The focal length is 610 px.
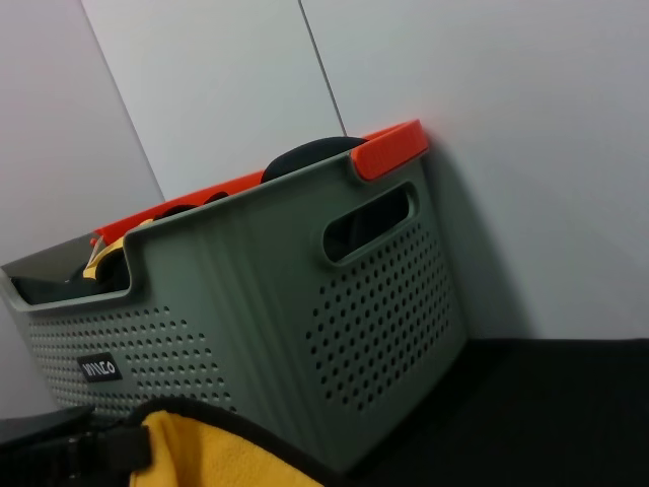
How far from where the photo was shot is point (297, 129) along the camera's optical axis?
2.057 feet

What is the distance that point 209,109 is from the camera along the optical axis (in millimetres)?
717

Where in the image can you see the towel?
(202, 451)

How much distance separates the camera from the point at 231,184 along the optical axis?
0.692 m

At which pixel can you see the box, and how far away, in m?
(305, 305), 0.388 m

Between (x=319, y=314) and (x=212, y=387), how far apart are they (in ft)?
0.278

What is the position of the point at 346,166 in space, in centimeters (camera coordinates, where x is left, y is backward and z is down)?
(-1.0, -41.0, -5.2)

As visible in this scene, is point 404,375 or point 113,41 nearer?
point 404,375

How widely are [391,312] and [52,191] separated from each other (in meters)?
0.525

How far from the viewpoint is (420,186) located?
1.626 ft

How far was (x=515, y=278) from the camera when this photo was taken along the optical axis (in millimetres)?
515

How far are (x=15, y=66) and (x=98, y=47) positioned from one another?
0.113m

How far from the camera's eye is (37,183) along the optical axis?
764 mm

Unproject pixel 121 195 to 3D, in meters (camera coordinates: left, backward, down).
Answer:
(0.285, -0.839, -0.068)

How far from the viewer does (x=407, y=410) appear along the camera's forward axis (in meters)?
0.454

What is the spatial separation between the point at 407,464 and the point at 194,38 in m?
0.512

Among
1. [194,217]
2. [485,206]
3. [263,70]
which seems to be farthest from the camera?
[263,70]

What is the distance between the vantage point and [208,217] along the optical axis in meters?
0.347

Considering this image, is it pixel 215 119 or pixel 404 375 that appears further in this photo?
pixel 215 119
